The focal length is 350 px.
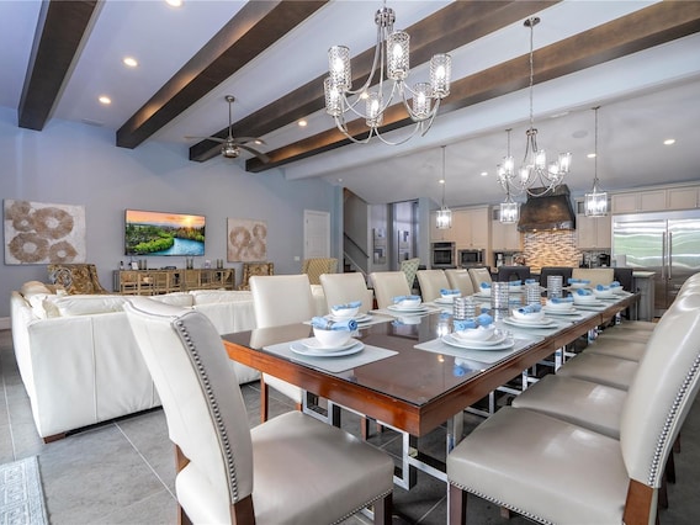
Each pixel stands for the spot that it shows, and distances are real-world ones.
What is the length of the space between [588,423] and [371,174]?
761 centimetres

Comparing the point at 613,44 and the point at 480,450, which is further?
the point at 613,44

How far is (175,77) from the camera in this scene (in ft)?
13.5

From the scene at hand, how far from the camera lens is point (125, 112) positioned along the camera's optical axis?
5.24 meters

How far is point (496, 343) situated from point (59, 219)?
21.9 ft

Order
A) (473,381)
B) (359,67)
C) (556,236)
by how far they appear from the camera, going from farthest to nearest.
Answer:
(556,236) → (359,67) → (473,381)

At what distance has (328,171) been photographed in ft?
25.1

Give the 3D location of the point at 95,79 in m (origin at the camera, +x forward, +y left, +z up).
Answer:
(4.24, 3.06, 2.20)

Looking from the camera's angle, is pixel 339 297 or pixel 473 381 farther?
pixel 339 297

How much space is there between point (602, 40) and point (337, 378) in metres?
3.89

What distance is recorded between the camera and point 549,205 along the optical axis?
7258 mm

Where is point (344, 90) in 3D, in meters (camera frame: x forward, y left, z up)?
(2.11, 0.03, 1.02)

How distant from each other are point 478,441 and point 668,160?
23.1 ft

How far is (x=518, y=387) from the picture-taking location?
105 inches

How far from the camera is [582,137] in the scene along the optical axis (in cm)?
552

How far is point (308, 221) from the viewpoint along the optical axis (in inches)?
349

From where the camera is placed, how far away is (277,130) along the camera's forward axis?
577 centimetres

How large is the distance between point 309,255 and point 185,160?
3.46 metres

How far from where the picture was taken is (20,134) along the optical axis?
5218mm

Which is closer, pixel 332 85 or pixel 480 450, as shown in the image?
pixel 480 450

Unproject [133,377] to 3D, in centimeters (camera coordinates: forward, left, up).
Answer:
(235, 144, -77)

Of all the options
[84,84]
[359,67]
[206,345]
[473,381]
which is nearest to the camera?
[206,345]

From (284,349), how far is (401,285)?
1.83 meters
